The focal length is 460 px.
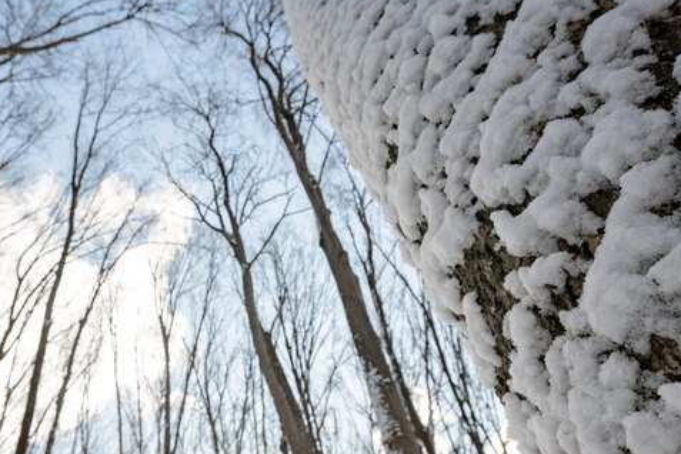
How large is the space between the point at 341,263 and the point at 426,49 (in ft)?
11.6

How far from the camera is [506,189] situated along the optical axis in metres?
0.71

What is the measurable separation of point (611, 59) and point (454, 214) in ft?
1.14

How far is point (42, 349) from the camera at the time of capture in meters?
6.35

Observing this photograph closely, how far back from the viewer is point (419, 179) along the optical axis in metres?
0.96

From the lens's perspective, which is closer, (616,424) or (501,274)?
(616,424)

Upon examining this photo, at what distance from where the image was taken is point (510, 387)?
803 millimetres

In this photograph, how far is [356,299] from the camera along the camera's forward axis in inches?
167

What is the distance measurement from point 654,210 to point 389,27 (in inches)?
33.1

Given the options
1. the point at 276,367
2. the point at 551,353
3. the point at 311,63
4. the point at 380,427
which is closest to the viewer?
the point at 551,353

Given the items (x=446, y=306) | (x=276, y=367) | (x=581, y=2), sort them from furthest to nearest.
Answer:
(x=276, y=367) > (x=446, y=306) > (x=581, y=2)

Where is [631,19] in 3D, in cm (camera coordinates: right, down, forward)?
(42, -30, 64)

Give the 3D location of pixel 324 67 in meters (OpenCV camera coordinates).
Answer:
(-0.05, -0.54, 1.56)

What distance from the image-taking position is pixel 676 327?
1.49ft

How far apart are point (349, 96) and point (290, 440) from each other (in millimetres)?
4571

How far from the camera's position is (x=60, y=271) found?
23.1 ft

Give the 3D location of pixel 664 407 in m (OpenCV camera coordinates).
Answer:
(0.34, 0.19, 0.47)

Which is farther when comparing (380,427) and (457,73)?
(380,427)

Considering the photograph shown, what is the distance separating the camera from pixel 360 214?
6.97 m

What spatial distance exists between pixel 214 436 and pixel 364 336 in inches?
317

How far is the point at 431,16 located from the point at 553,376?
30.8 inches

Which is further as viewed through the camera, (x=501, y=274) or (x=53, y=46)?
(x=53, y=46)

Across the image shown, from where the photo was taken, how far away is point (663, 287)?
46 cm
